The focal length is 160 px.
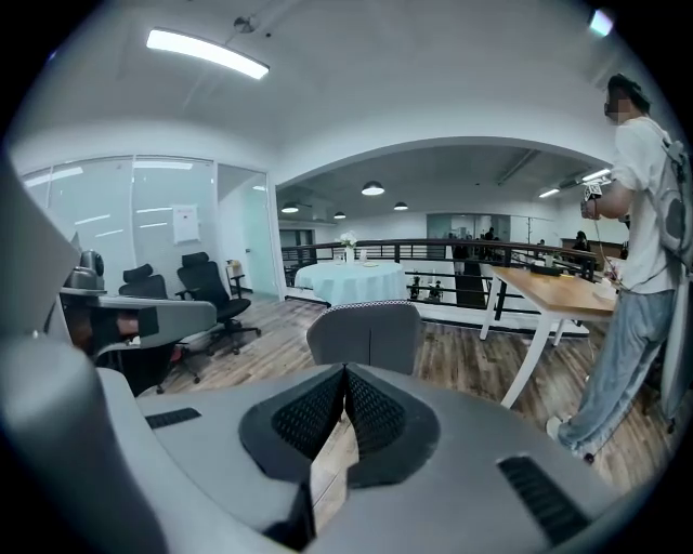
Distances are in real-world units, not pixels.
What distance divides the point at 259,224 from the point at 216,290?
63.10 inches

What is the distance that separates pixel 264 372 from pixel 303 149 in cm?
310.7

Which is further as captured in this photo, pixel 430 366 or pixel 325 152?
pixel 325 152

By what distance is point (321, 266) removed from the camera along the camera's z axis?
1.633 meters

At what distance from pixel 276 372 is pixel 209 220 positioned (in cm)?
212.0

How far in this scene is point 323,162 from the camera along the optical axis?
2.095 metres

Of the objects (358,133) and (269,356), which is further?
(358,133)

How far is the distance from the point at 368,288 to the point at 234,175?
2.898 metres

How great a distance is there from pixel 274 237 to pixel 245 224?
95.0 centimetres

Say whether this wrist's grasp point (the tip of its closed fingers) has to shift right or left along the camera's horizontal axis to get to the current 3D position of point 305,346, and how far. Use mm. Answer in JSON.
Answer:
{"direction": "left", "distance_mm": 411}

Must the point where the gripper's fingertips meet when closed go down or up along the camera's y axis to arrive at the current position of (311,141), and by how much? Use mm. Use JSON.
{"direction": "up", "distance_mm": 2293}

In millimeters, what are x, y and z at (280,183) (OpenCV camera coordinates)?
(-1194, -1794, 2588)

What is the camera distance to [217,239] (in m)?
1.880

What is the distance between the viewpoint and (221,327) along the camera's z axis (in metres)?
1.815

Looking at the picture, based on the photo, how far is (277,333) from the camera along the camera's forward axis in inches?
72.70

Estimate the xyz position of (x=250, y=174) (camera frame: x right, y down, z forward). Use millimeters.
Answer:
(-1667, -1864, 2294)

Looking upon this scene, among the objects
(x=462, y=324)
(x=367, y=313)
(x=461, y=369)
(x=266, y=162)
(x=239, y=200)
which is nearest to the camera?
(x=367, y=313)

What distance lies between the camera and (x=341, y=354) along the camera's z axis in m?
0.514

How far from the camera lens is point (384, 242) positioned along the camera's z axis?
2.071 m

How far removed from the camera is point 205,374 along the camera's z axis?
1.099 metres

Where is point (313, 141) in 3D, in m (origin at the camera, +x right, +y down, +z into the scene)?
(-0.522, -2.216, 2.071)

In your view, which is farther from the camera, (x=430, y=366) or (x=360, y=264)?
(x=360, y=264)

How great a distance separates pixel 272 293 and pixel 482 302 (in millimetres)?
3705

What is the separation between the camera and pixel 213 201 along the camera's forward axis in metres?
1.755

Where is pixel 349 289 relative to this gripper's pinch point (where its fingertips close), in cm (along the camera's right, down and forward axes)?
(2.4, 0.0, 100.7)

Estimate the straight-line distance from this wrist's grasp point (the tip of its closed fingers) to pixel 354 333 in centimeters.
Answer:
38.9

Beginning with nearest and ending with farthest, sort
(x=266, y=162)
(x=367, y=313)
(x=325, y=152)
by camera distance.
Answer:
(x=367, y=313) → (x=325, y=152) → (x=266, y=162)
